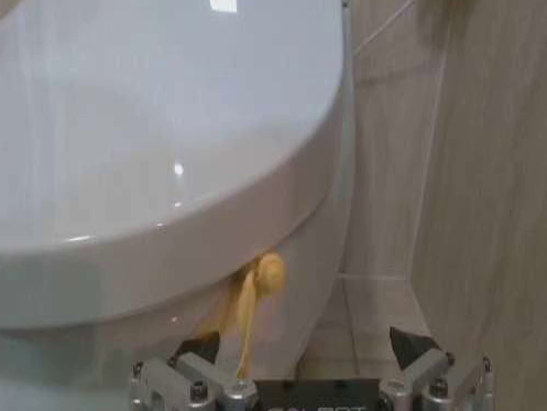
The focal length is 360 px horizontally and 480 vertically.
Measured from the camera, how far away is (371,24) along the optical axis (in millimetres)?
792

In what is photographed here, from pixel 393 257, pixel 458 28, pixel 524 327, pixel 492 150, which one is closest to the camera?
pixel 524 327

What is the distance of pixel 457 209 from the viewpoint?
0.725 m

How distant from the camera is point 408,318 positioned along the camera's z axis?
2.695ft

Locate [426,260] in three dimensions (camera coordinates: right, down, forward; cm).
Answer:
(37.3, 10.0, 84.8)

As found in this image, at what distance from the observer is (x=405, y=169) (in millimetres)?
861

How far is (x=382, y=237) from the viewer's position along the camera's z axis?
91.3 cm

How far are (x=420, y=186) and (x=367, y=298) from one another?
0.245m

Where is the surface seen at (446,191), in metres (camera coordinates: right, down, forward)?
(0.384, -0.024, 0.778)

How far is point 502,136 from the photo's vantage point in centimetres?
58.6

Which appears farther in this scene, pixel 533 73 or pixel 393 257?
pixel 393 257

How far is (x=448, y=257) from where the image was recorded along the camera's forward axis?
2.458ft

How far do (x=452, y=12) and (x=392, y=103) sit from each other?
18.3 cm

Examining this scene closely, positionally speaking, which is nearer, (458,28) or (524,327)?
(524,327)

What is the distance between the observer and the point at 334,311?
85.2 cm

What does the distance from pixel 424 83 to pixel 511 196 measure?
1.044ft

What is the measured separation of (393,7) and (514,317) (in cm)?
52.0

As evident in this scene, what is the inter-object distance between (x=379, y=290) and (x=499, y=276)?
0.361 meters

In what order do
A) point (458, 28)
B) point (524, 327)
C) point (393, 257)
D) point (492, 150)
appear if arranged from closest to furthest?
point (524, 327)
point (492, 150)
point (458, 28)
point (393, 257)

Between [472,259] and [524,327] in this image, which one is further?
[472,259]

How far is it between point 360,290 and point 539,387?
0.468 meters

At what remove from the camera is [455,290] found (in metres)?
0.714

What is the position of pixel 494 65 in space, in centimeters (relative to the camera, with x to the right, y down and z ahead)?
(38.9, -18.4, 61.8)
